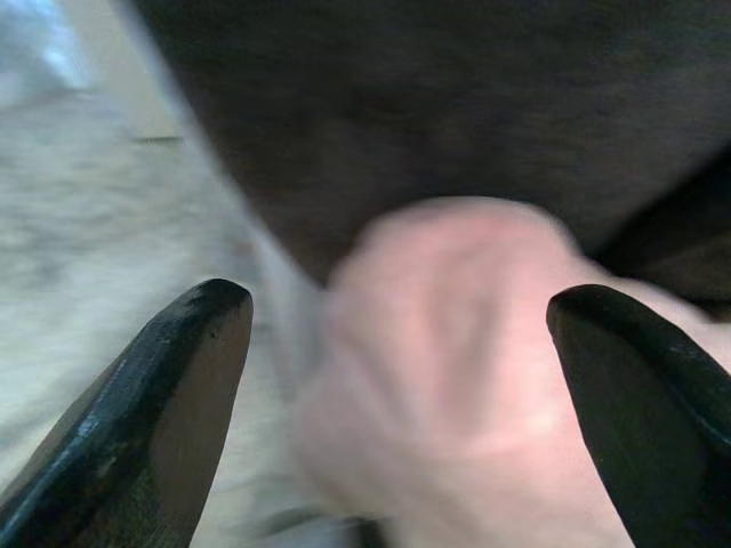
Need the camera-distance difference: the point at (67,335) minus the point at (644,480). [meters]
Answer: 0.383
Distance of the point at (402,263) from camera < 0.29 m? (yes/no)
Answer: Yes
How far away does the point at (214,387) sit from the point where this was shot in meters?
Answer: 0.078
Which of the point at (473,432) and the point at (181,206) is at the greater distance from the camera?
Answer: point at (181,206)
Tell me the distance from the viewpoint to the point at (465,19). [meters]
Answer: 0.106
